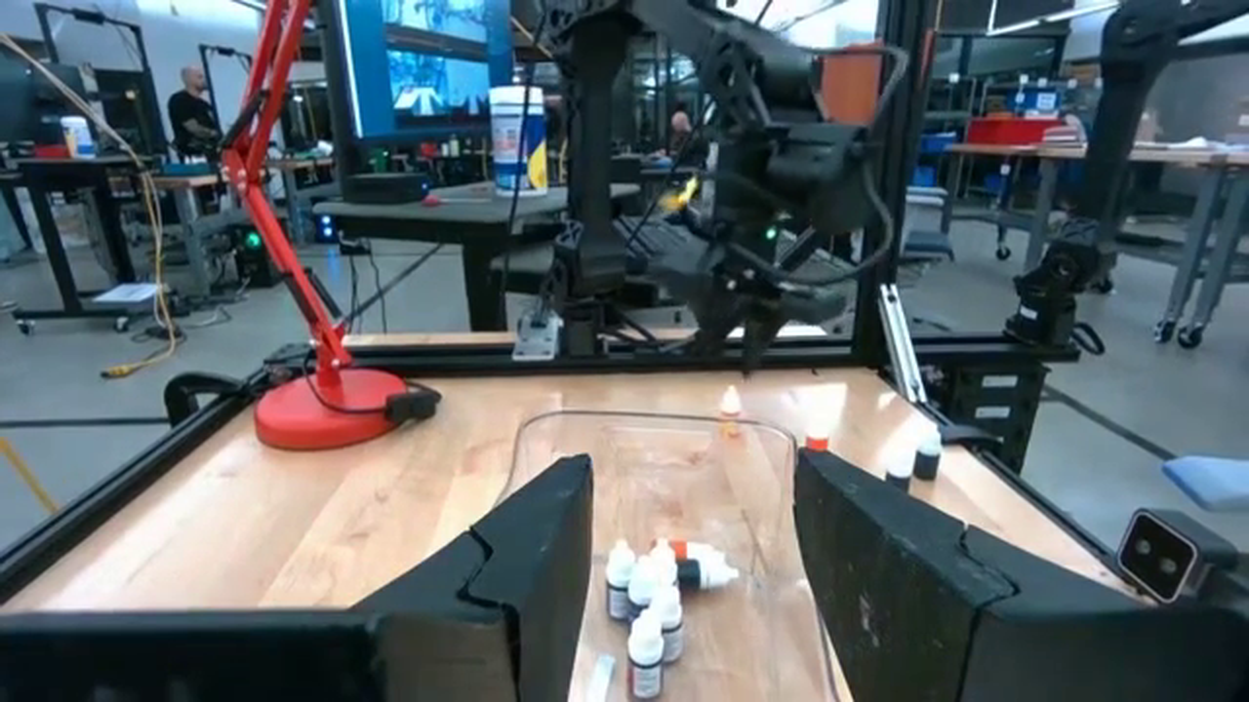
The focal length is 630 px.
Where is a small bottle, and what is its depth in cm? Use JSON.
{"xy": [666, 605], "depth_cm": 35.6}
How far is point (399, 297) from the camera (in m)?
3.37
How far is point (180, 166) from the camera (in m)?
3.56
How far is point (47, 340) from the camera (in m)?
3.29
